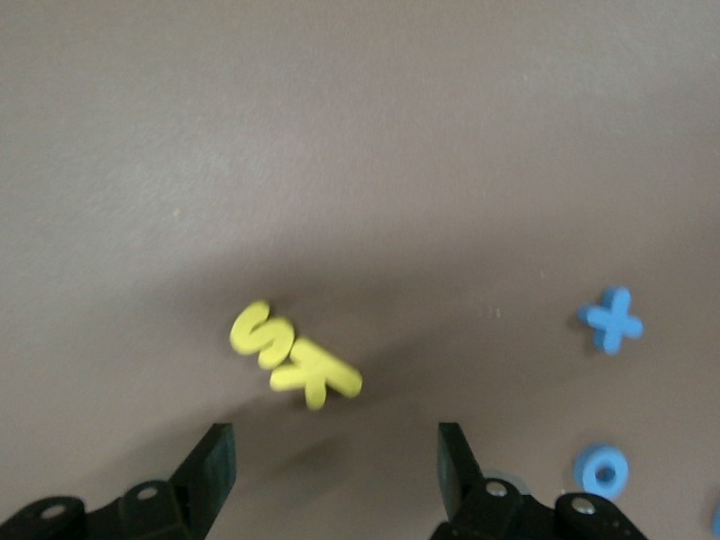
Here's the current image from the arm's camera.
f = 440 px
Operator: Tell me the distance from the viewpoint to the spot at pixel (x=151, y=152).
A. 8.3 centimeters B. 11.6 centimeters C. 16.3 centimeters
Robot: C. 16.3 centimeters
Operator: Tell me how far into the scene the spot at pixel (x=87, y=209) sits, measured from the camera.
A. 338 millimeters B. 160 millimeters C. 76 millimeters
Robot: B. 160 millimeters
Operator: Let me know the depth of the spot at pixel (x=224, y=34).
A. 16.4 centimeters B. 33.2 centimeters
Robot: A. 16.4 centimeters
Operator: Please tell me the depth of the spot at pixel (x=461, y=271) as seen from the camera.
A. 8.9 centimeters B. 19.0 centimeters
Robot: B. 19.0 centimeters
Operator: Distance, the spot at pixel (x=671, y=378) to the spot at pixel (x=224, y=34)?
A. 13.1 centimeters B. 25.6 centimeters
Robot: B. 25.6 centimeters
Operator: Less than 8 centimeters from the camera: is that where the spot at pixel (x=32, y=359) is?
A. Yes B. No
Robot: B. No
